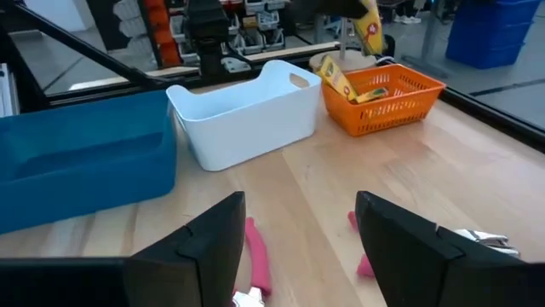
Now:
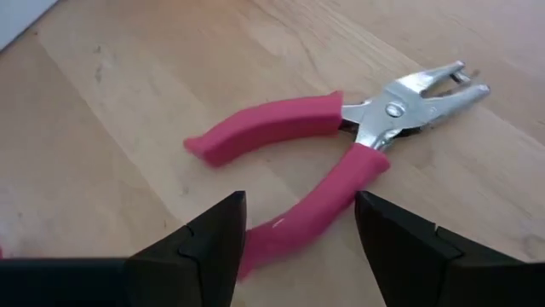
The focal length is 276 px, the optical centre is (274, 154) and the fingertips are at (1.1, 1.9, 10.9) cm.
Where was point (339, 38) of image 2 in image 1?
[433, 199]
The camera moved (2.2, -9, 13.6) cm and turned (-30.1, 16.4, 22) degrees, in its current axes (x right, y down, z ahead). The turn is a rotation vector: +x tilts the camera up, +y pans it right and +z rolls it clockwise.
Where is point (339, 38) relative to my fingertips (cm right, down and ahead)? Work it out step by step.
Same point in image 1: (433, 199)
Lens distortion: small
With the camera's turn undone = (433, 199) rotated by (30.1, -16.4, -22) degrees = (328, 6)
Shift in y = 6 - 38 = -32 px
Pixels from centre = 6 - 154 = -148 px
Depth = (focal length * move down - pixels from centre * move ahead) / shift = (276 * (-9) - (-148) * 13.6) / (-32) = (-2484 - (-2012.8)) / (-32) = -471.2 / (-32) = 14.7 cm
Right of the camera = (x - centre x) * depth / focal length = (339 - 274) * 14.7 / 276 = 3.5 cm
Down from the camera = (y - centre y) * depth / focal length = (38 - 154) * 14.7 / 276 = -6.2 cm
From the fingertips = (right, down, depth) - fingertips = (3.5, -6.2, 14.7) - (1.1, 1.9, 10.9) = (2.4, -8.1, 3.8) cm
Between the fingers? no
